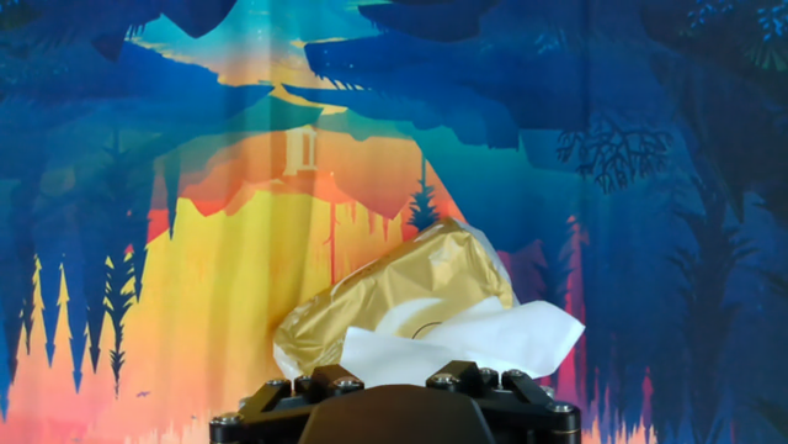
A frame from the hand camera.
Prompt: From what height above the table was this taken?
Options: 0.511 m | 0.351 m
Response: 0.351 m

